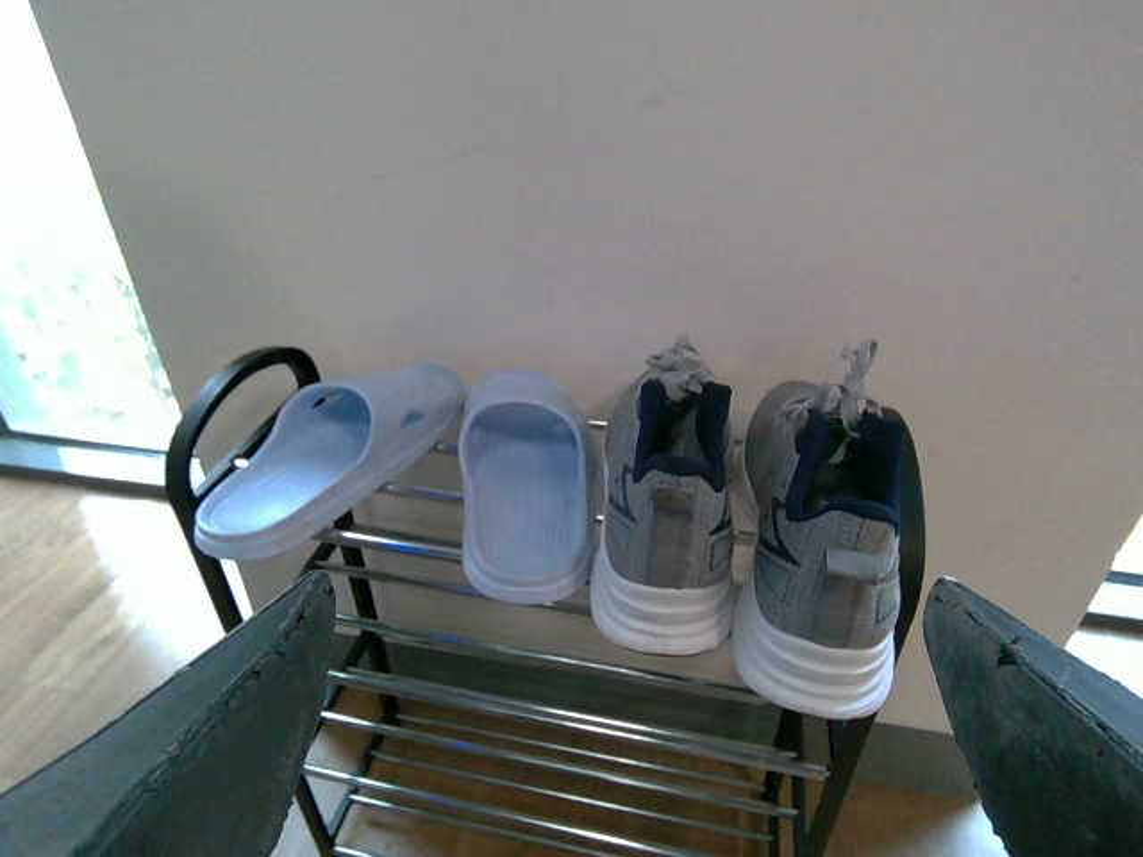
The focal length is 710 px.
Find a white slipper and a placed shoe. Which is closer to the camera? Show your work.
White slipper: at (288, 481), depth ≈ 45.3 cm
Placed shoe: at (661, 575), depth ≈ 37.8 cm
Depths: 37.8 < 45.3
Closer to the camera: placed shoe
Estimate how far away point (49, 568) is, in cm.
126.4
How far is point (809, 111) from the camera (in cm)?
46.1
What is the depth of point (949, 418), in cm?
55.1
